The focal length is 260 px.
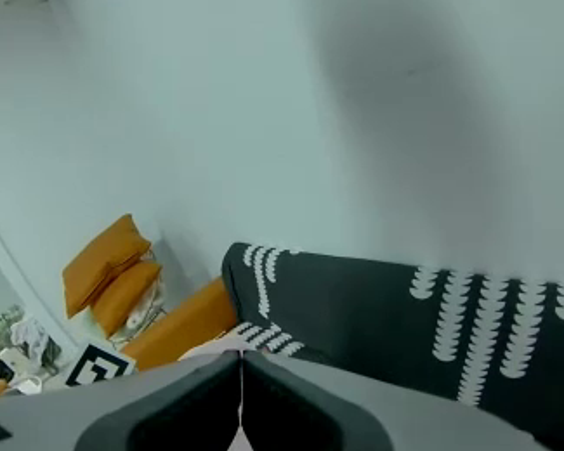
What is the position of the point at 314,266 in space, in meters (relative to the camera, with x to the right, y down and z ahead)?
(0.091, 0.111, 0.714)

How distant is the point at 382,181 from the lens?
491 millimetres

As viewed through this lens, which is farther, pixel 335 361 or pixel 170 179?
pixel 170 179

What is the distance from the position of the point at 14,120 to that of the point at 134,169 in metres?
0.824

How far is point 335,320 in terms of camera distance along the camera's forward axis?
677 millimetres

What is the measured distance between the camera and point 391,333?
0.552m

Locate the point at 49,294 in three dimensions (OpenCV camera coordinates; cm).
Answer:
(-135.1, 42.1, 115.4)

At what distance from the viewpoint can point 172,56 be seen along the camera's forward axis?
0.688 meters

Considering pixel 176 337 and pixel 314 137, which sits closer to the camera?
pixel 314 137

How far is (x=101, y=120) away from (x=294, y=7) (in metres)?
1.493

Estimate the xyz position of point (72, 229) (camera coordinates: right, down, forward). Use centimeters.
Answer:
(-122.9, 3.0, 124.5)

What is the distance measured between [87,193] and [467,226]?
1.731 meters

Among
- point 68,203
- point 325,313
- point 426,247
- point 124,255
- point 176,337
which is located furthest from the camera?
point 68,203

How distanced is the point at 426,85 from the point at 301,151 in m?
0.293

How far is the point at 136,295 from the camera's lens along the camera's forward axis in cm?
102.1

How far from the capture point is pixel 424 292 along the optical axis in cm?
48.4

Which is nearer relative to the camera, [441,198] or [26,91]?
[441,198]

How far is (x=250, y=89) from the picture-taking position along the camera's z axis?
57.9 cm

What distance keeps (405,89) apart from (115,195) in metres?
1.598

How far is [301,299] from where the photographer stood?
758 mm

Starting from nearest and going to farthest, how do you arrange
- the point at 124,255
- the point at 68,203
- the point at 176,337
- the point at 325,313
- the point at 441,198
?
the point at 441,198 → the point at 325,313 → the point at 176,337 → the point at 124,255 → the point at 68,203

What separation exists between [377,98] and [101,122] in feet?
5.340

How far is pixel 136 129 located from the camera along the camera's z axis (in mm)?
1112
